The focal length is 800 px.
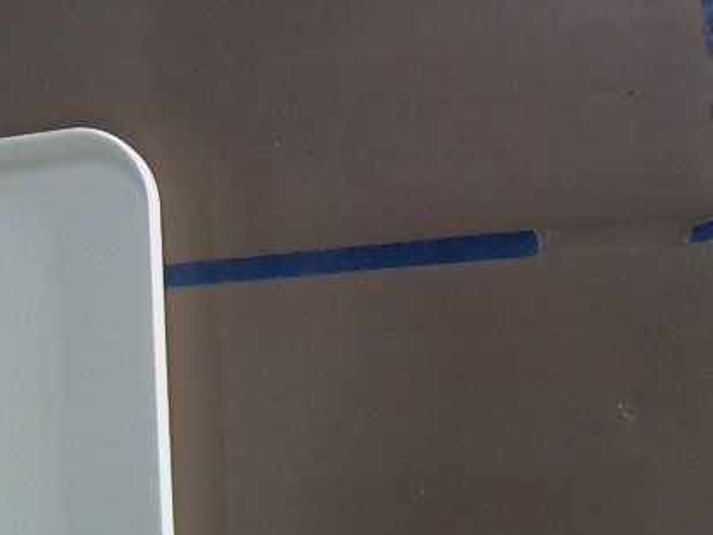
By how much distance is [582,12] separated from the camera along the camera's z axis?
0.292 meters

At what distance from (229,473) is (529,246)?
0.145 meters

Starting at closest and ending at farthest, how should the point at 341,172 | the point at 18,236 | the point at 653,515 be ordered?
the point at 653,515 → the point at 341,172 → the point at 18,236

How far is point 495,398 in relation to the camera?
0.296 metres

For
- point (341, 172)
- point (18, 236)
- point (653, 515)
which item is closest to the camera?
point (653, 515)

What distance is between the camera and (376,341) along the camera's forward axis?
30.8cm

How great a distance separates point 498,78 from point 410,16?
44 millimetres

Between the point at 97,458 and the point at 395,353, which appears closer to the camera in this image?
the point at 395,353

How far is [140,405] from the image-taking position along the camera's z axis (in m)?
0.329

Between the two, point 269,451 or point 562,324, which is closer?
point 562,324

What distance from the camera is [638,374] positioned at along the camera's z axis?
0.284 meters

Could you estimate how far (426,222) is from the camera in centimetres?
30.4

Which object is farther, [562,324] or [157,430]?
[157,430]

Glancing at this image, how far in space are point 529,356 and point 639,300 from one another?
0.045 metres

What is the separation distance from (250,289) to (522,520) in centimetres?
13.5

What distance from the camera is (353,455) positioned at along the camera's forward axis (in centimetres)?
30.9

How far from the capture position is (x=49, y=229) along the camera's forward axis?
34.3cm

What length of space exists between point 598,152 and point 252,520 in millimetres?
193

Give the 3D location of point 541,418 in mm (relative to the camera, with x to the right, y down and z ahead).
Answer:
(68, 55, 292)

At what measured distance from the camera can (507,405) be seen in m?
0.295

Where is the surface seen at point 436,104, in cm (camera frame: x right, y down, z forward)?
(3.1, -6.4, 30.5)

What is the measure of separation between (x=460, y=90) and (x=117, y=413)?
18.8 cm

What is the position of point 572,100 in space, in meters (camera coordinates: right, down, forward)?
(0.081, -0.063, 0.292)
